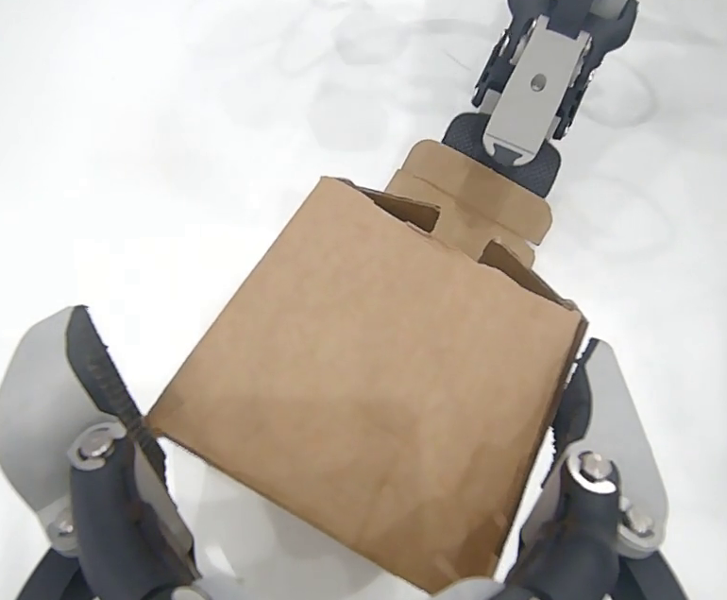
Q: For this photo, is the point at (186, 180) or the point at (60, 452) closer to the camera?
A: the point at (60, 452)
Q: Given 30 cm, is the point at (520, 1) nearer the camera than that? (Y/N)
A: Y
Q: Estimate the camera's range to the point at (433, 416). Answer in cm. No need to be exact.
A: approx. 10 cm
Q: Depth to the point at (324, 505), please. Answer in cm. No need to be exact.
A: approx. 9 cm
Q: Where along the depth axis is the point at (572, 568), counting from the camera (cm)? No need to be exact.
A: approx. 7 cm
